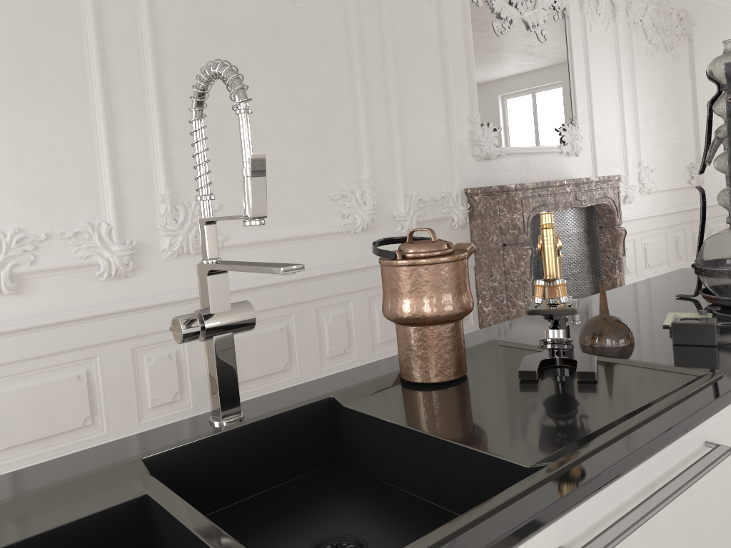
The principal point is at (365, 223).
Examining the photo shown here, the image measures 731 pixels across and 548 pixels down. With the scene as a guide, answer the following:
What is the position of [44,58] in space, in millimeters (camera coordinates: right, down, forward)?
(-1559, -804, 3067)

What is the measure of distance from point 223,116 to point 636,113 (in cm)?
476

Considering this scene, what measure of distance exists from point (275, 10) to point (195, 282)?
5.69ft

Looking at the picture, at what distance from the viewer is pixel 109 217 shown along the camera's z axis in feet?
10.6

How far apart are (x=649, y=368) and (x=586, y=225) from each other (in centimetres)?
480

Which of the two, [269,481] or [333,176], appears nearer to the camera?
[269,481]

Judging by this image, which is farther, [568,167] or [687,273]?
[568,167]

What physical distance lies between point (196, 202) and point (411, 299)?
261 cm

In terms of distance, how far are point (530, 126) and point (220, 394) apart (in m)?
4.90

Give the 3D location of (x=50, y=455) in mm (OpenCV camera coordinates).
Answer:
(-1511, 1113, 3026)

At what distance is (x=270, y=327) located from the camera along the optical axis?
3.81 meters

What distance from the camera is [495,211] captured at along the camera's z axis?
4.75m

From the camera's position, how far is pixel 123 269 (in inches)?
127

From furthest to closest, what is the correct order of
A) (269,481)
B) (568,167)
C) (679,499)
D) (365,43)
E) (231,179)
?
(568,167), (365,43), (231,179), (269,481), (679,499)

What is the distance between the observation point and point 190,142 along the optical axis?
11.6 feet

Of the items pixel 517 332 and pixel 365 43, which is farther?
pixel 365 43

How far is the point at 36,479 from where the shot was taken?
2.87 ft

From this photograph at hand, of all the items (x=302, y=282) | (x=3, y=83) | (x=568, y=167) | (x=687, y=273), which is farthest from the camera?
(x=568, y=167)

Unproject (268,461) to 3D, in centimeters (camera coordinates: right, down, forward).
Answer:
(-16, 39, 103)

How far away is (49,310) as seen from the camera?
10.0 ft

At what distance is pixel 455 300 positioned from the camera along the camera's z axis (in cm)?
113

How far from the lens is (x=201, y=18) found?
359cm

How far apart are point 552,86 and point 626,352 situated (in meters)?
4.87
